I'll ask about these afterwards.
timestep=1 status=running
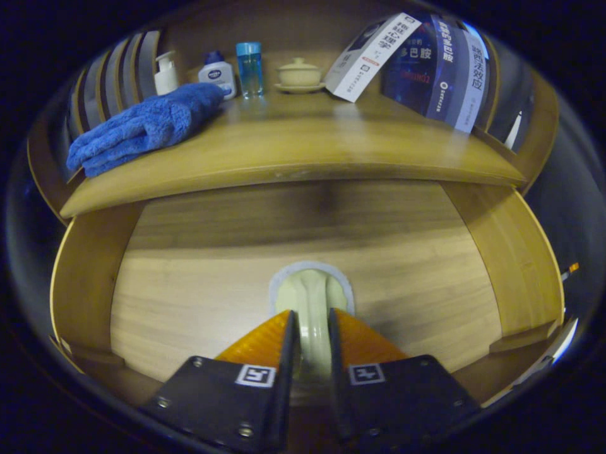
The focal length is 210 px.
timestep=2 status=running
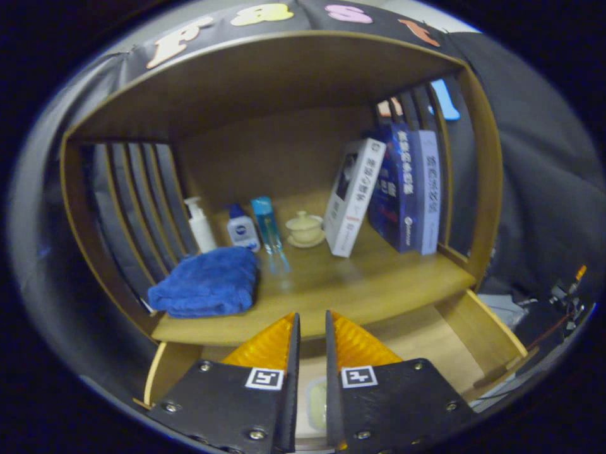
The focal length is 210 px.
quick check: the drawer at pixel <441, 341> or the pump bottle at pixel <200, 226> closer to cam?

The drawer.

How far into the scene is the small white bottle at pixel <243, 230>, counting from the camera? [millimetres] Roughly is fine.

About 460 millimeters.

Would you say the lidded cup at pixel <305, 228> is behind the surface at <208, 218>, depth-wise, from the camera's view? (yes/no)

No.

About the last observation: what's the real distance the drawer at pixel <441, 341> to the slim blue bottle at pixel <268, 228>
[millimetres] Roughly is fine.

About 436 millimeters.

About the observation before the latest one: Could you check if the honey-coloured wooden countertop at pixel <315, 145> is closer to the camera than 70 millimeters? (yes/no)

No.

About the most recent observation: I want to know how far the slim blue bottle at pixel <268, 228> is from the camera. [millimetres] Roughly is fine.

About 451 millimeters.

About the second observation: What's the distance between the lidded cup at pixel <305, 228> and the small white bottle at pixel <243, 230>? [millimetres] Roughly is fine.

About 145 millimeters.

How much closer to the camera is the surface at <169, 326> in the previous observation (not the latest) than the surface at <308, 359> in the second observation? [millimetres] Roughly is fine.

127 millimeters.

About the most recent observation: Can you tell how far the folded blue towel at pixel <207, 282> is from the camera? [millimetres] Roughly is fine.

About 276 millimeters.

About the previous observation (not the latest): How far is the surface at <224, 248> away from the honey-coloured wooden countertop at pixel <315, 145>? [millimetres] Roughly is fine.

About 152 millimeters.

